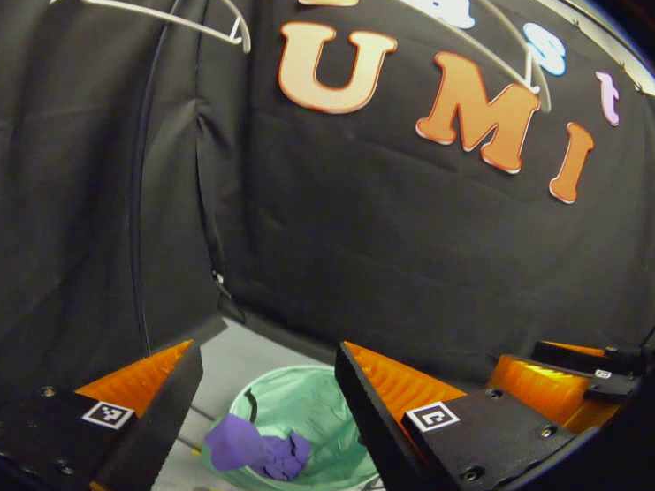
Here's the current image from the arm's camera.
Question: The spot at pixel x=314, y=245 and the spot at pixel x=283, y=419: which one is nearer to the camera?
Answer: Of the two, the spot at pixel x=314, y=245 and the spot at pixel x=283, y=419, the one nearest the camera is the spot at pixel x=283, y=419.

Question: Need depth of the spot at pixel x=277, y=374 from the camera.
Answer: The spot at pixel x=277, y=374 appears at a camera distance of 19.4 inches.

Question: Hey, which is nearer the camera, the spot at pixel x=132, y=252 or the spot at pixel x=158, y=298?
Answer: Of the spot at pixel x=132, y=252 and the spot at pixel x=158, y=298, the lower depth value goes to the spot at pixel x=132, y=252.

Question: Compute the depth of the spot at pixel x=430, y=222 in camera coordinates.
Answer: From the viewpoint of this photo, the spot at pixel x=430, y=222 is 30.1 inches away.

